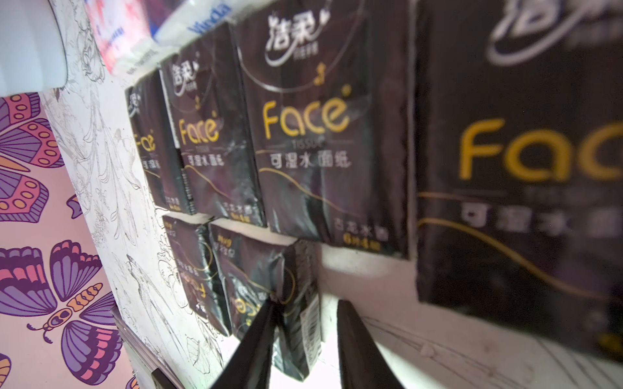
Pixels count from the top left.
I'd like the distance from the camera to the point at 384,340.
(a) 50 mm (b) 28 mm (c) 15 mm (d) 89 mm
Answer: (d)
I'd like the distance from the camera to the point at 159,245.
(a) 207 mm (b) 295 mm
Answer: (a)
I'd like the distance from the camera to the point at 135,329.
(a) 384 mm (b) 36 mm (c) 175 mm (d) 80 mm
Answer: (a)
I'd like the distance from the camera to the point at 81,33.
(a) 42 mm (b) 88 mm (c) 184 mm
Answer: (c)
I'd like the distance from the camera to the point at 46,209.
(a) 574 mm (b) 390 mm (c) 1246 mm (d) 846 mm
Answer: (b)
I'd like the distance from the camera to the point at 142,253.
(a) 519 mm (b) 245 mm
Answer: (b)
